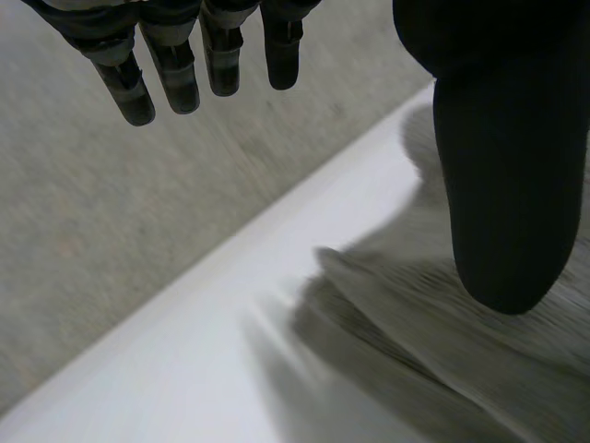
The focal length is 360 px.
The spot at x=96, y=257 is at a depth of 58.5 centimetres.
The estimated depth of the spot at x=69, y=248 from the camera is 57.2 centimetres.
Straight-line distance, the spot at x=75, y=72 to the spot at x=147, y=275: 33.7 centimetres.
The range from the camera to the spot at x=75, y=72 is 55.0 centimetres.
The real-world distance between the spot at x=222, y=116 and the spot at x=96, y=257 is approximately 31.4 centimetres.
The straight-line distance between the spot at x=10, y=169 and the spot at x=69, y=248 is 14.3 centimetres.
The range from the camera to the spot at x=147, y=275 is 61.1 centimetres.
